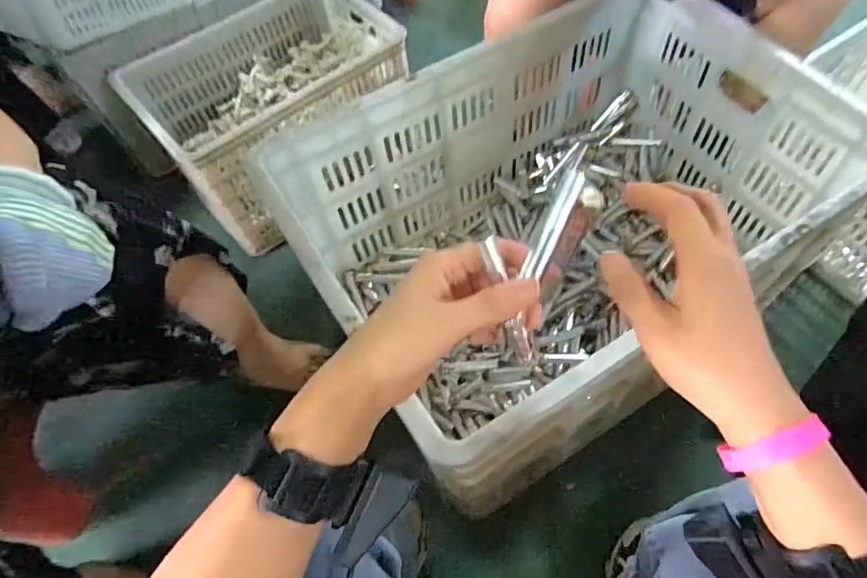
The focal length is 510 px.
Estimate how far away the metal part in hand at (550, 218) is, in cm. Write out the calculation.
Endpoints: (577, 170), (529, 278)
Actual size ≈ 6.7 cm
Apparent size = √((577 - 529)² + (278 - 170)²) = 118 px
Depth = focal length · actual size / apparent size = 510 · 6.7 / 118 = 29.0 cm
